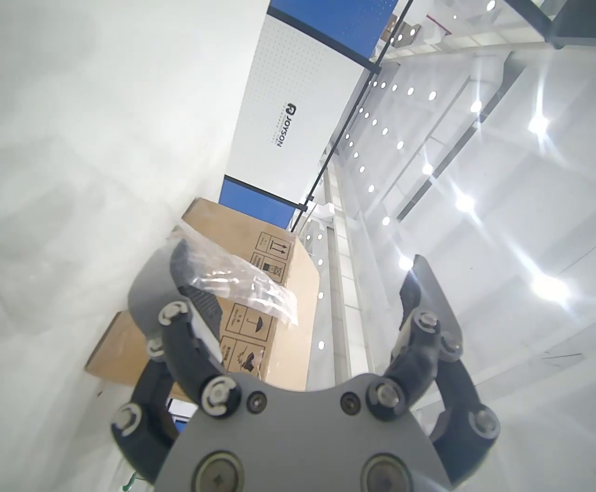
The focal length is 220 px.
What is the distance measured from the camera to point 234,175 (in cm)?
241.3

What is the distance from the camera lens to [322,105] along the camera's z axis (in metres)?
1.964

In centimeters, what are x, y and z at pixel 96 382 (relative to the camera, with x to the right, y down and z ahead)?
(-21.5, 14.1, 21.4)

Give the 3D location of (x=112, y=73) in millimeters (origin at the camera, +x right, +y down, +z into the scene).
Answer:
(-106, -95, 113)

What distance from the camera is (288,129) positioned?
6.879ft

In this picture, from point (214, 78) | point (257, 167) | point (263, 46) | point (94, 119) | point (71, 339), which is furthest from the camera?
point (257, 167)

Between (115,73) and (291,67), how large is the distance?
2.180 metres

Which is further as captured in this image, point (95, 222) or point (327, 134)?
point (327, 134)

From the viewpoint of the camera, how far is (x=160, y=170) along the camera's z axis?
20.4 centimetres

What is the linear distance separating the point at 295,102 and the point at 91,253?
2220 millimetres

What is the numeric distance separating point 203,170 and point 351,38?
208.8 cm

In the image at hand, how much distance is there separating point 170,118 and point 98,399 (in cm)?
30.9

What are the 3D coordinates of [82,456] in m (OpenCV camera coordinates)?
(-0.253, 0.240, 0.220)

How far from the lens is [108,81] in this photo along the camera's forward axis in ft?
0.368

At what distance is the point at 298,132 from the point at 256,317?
7.188 feet

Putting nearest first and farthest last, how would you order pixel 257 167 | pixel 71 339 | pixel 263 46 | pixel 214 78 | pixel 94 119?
pixel 94 119 → pixel 71 339 → pixel 214 78 → pixel 263 46 → pixel 257 167

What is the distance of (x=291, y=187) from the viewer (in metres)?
2.452

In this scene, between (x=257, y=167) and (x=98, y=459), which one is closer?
(x=98, y=459)

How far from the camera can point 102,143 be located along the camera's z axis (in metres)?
0.126

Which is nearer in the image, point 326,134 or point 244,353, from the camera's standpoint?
point 244,353

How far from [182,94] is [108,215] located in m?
0.123

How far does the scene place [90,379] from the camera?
20.2 cm

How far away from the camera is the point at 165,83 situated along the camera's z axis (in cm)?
16.2
